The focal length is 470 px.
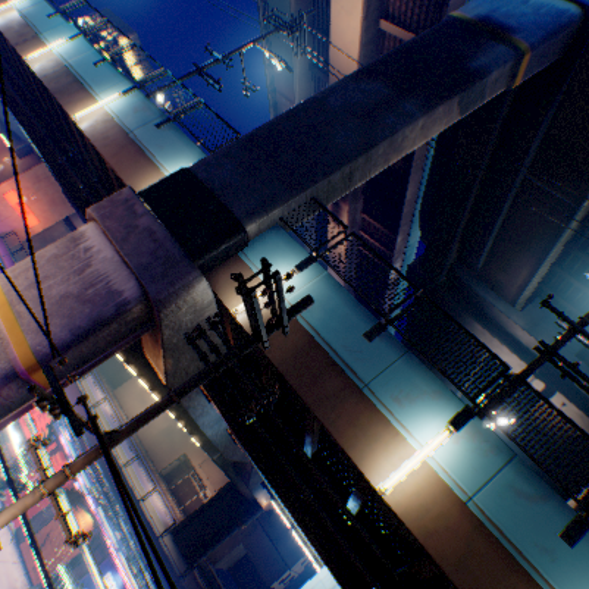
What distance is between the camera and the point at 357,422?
32.6 feet

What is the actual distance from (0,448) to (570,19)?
25.0 m

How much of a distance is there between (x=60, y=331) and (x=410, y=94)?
38.8 feet

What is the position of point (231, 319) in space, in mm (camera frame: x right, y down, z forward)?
(-1723, 645, 12511)

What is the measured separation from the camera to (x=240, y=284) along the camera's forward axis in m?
6.51

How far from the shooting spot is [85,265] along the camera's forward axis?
11518 millimetres

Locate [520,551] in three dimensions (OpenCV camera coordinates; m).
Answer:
(3.92, 4.47, 8.66)

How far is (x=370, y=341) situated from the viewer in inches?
425

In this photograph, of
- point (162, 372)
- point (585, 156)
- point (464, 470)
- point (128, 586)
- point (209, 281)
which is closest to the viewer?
point (464, 470)

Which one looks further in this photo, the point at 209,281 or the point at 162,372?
the point at 162,372

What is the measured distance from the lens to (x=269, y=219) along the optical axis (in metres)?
12.4

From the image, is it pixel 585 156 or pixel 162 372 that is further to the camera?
pixel 585 156

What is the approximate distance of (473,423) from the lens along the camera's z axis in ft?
32.1

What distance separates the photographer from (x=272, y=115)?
37.3 metres

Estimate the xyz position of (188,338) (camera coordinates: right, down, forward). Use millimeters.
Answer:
(-1821, 736, 7933)

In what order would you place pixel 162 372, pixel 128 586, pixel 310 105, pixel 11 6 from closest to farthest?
pixel 162 372, pixel 310 105, pixel 11 6, pixel 128 586

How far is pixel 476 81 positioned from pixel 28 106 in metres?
20.3

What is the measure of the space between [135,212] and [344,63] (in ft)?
55.6

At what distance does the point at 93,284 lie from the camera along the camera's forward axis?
1121cm

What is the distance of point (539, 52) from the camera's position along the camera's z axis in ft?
51.0

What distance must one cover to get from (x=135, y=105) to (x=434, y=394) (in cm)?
1348

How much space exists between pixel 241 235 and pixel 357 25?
1554cm
